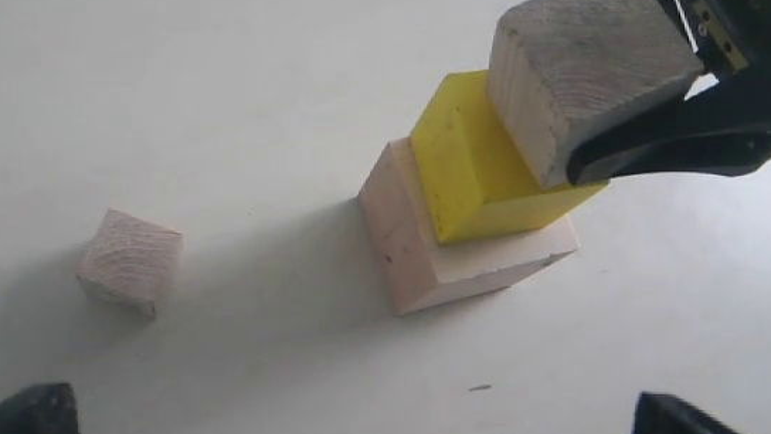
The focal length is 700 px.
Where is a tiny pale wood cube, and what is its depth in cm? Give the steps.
Pixel: (126, 267)
Opposite edges: (88, 247), (172, 277)
Size in the image = √((172 - 88)² + (277 - 247)²) = 89 px
True size ≈ 4.2 cm
Distance from the camera = focal length × true size / size in the image = 700 × 4.2 / 89 = 33.0 cm
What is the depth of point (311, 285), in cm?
40.1
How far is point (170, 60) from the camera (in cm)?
42.2
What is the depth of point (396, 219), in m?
0.365
